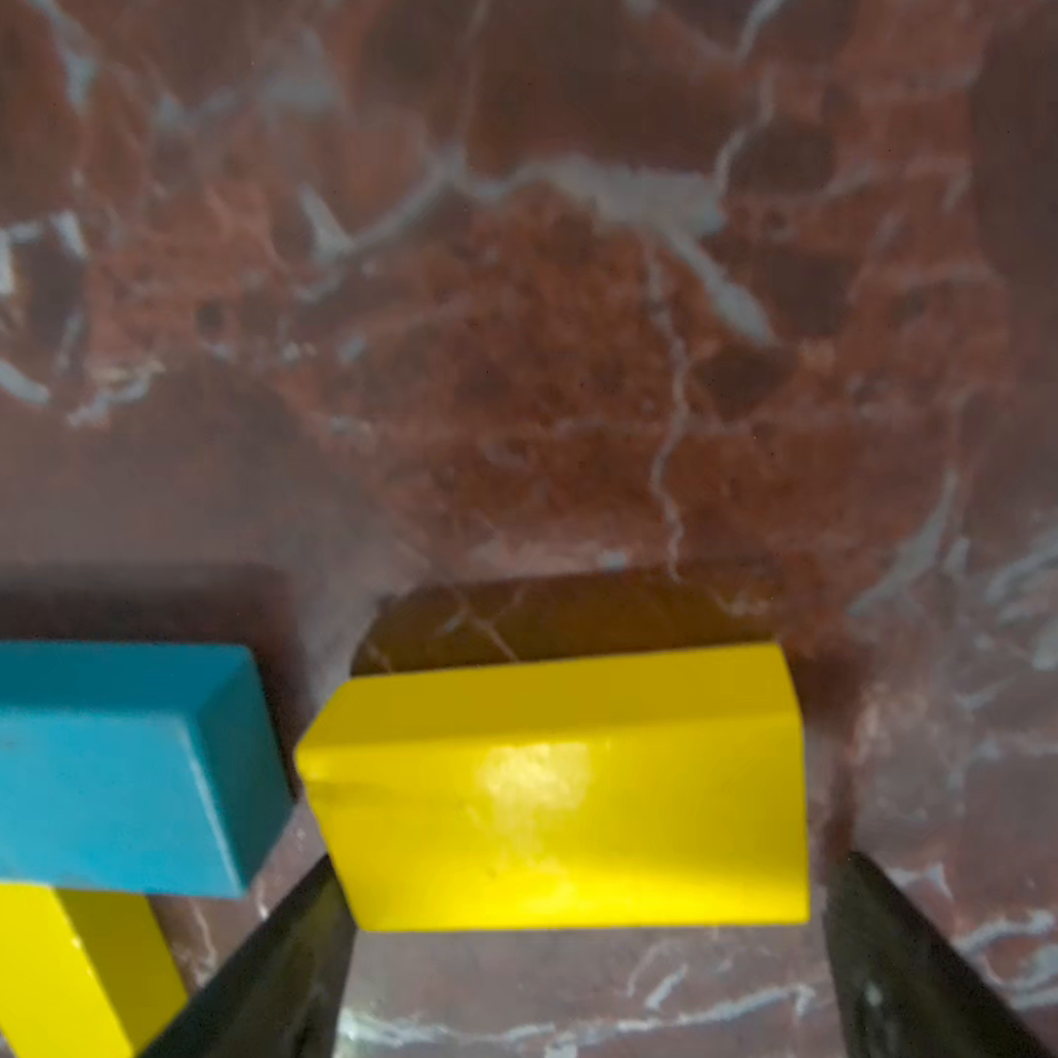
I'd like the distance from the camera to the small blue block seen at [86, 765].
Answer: 0.084 metres.
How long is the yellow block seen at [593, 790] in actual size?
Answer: 0.058 metres.
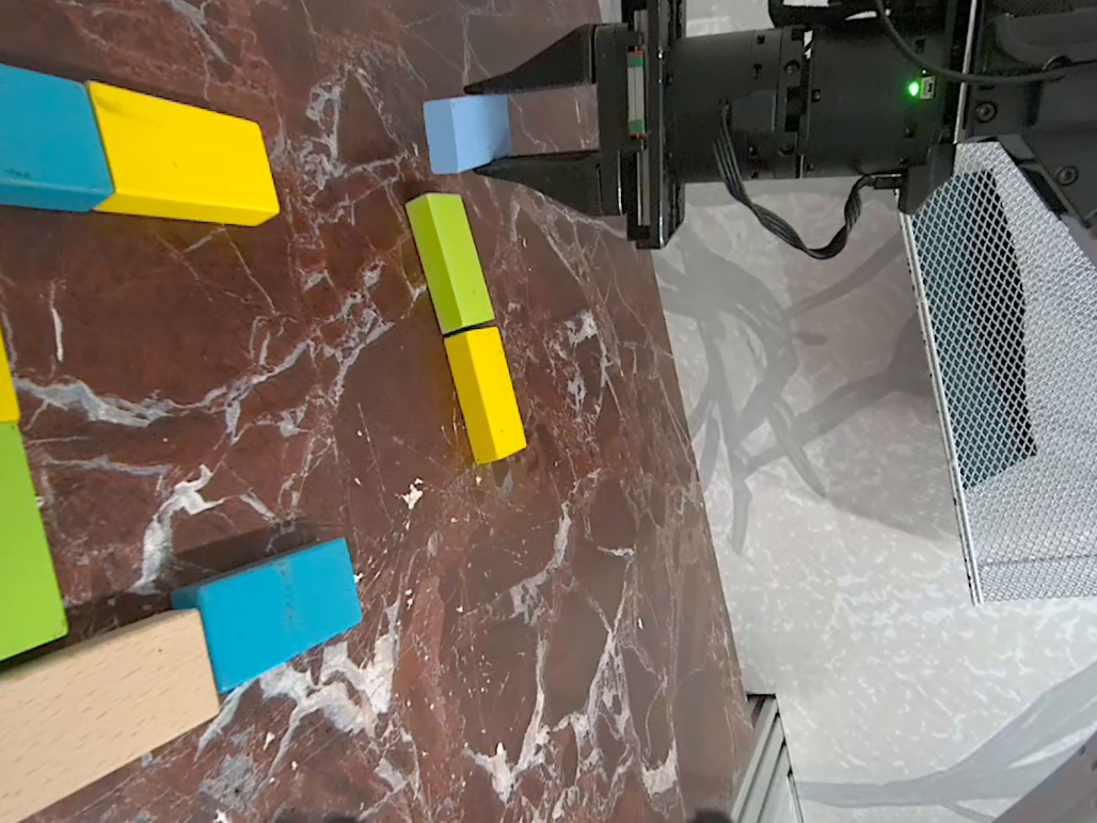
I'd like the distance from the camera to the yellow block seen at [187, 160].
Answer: 0.223 metres.
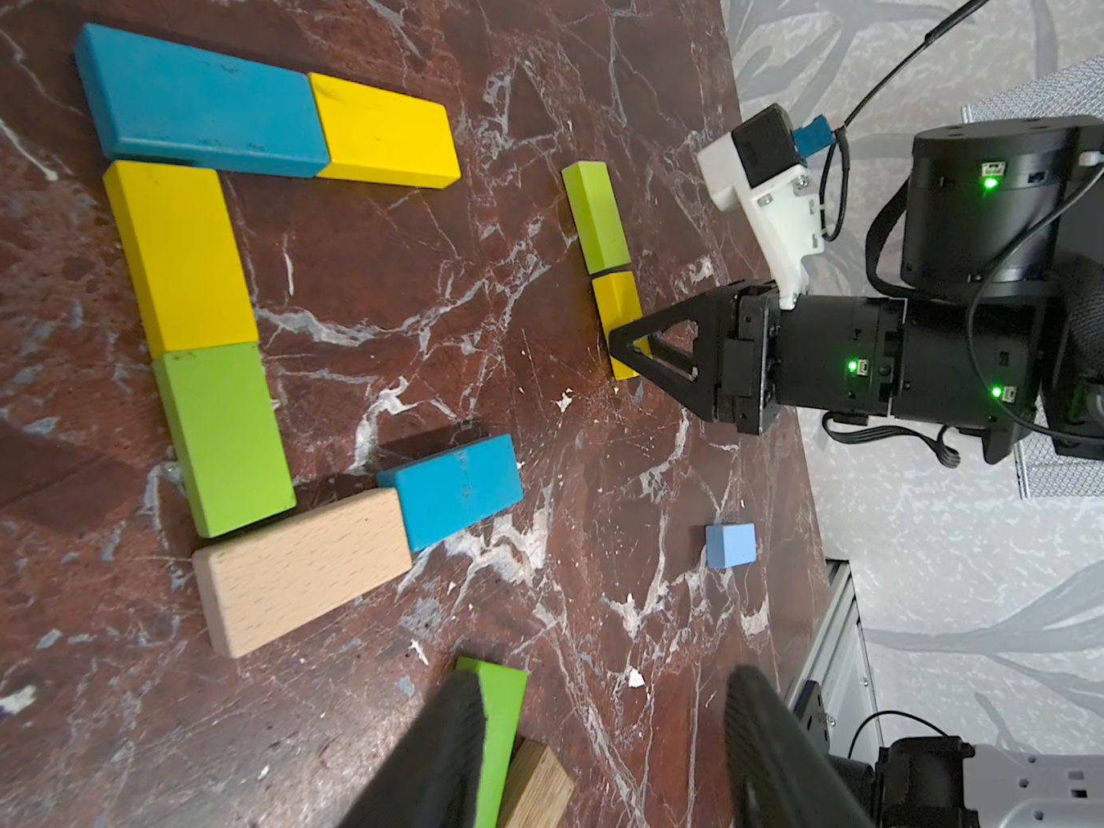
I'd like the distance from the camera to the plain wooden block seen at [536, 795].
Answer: 0.231 metres.
